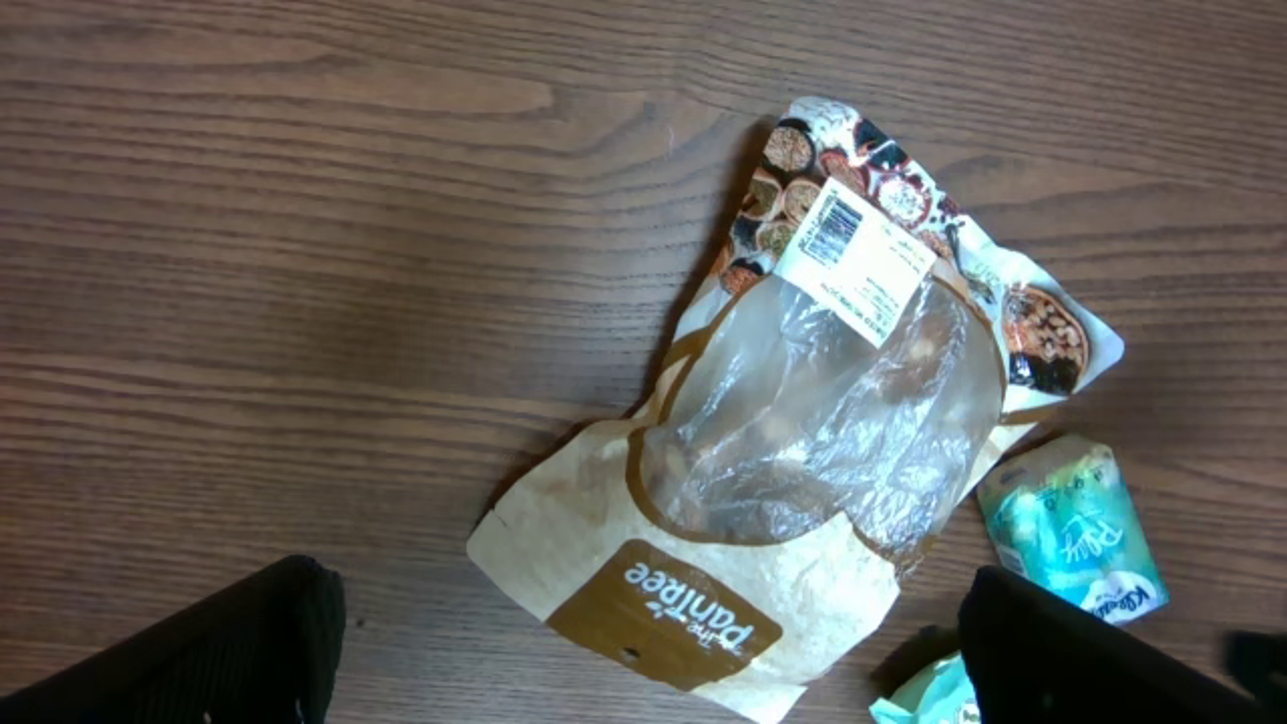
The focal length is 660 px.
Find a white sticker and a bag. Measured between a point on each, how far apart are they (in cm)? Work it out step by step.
White sticker: pixel (855, 260), depth: about 21.6 cm
Bag: pixel (708, 539), depth: about 22.2 cm
Offset across the image: about 10.6 cm
Depth offset = 22.2 - 21.6 = 0.6 cm
Total distance = sqrt(offset across the image^2 + depth offset^2) = sqrt(10.6^2 + 0.6^2) = 10.6 cm
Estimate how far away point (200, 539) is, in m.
0.25
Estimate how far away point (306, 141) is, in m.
0.24
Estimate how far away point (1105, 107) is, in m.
0.28
